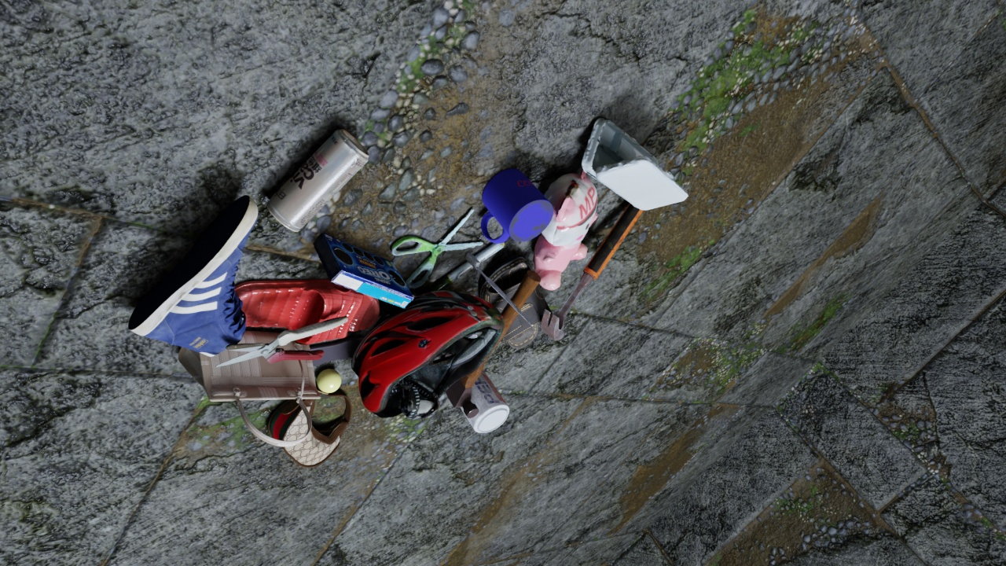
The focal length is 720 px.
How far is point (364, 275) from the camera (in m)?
1.030
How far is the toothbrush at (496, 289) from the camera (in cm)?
115.3
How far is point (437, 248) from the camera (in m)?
1.138
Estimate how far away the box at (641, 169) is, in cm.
117.8
